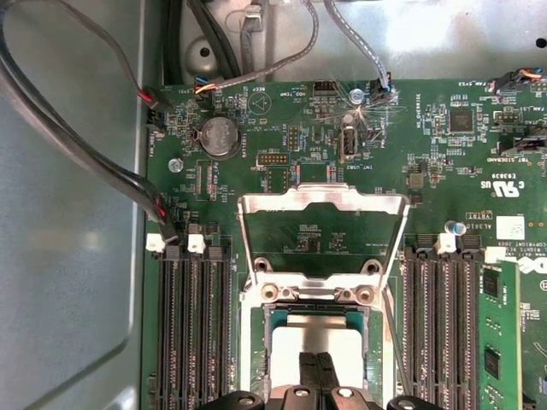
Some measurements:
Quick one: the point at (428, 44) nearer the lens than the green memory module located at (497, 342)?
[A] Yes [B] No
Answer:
[B]
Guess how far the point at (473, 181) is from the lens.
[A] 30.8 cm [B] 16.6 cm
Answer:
[B]
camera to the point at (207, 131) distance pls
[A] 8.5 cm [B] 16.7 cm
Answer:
[B]
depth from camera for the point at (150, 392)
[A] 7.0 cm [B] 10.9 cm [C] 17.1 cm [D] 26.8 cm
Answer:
[C]
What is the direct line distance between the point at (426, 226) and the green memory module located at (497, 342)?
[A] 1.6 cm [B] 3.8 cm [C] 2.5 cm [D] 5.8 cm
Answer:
[D]
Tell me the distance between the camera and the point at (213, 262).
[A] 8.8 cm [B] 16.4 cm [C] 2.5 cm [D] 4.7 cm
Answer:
[B]
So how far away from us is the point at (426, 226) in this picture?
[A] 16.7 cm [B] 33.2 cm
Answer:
[A]
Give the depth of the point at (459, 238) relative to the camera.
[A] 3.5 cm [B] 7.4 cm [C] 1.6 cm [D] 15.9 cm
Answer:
[D]
